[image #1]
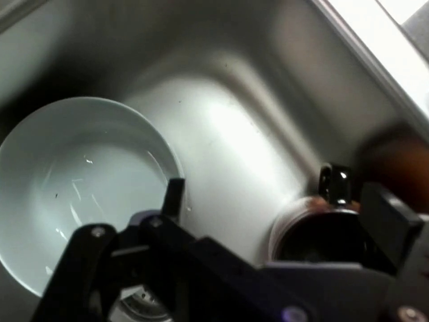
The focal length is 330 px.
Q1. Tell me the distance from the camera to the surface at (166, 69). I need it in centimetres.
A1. 34.6

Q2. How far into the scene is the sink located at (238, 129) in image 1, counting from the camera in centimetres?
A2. 34.5

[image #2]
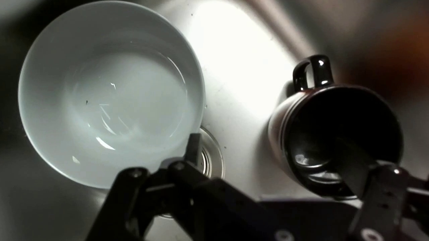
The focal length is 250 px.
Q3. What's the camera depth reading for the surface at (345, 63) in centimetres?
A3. 28.9

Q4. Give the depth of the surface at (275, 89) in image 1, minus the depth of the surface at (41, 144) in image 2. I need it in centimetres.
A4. 10.9

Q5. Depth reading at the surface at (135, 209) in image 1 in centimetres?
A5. 34.1

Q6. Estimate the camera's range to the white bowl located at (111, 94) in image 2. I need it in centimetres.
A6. 29.7

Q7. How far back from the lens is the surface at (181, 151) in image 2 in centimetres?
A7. 27.7

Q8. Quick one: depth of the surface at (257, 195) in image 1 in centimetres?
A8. 33.9

